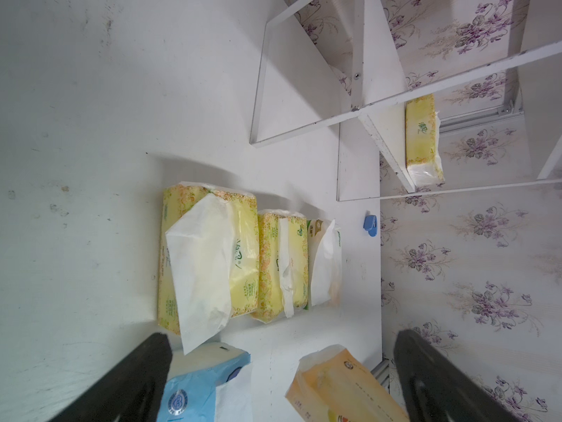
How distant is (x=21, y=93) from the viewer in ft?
0.55

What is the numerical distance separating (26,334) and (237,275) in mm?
155

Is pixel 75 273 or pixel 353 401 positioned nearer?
pixel 75 273

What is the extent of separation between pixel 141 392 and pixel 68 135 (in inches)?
7.68

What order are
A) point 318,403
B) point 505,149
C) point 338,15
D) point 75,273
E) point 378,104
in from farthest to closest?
point 505,149, point 338,15, point 378,104, point 318,403, point 75,273

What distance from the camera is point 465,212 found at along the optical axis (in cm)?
74.4

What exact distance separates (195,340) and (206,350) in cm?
6.0

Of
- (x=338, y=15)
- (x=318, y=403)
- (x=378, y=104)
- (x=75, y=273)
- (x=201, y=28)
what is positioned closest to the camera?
(x=75, y=273)

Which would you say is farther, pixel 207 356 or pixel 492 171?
pixel 492 171

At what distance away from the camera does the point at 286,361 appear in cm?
37.6

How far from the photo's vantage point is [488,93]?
2.198ft

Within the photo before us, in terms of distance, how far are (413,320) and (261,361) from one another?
657 mm

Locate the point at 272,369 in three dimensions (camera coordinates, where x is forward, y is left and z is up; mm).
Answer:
(350, 13, -218)

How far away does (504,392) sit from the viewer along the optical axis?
2.036 feet

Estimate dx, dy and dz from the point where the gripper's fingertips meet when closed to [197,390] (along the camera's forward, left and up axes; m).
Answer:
(0.101, 0.070, -0.089)

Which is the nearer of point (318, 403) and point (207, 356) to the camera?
point (318, 403)

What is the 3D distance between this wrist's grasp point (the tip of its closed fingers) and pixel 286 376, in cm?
33.9

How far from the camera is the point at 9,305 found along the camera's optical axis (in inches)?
6.25

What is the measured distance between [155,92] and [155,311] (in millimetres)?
202

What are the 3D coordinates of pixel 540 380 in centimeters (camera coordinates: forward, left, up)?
(58.7, -65.3, -39.8)

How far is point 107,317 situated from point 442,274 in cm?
86.8

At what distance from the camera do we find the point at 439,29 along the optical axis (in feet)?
1.66

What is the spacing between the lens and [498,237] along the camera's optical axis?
685 millimetres

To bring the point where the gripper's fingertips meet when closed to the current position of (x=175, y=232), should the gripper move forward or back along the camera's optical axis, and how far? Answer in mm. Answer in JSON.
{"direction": "forward", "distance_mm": 101}

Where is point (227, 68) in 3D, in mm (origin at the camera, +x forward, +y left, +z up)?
(316, 72, 179)

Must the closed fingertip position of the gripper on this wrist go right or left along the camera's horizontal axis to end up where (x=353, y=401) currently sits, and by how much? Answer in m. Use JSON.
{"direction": "right", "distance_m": 0.063}

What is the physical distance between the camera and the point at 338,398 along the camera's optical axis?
0.686 ft
